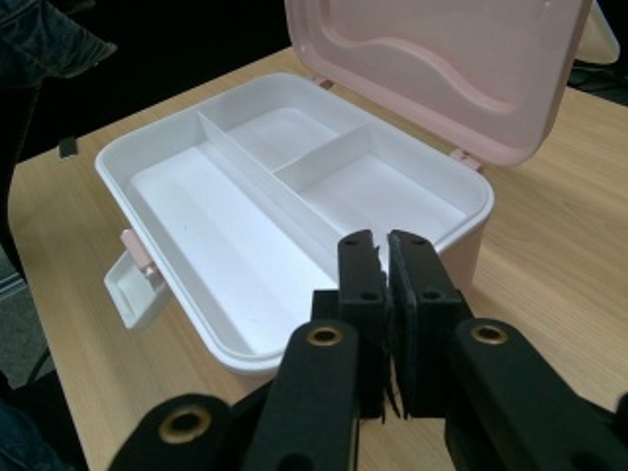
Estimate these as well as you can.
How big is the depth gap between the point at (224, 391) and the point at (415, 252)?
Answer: 20.3 cm
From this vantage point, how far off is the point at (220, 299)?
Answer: 22.0 cm
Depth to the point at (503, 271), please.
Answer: 32.8 cm
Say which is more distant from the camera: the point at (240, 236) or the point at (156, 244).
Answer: The point at (240, 236)
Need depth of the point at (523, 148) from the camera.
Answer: 21.8 cm
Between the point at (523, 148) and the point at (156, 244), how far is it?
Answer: 19.5 cm
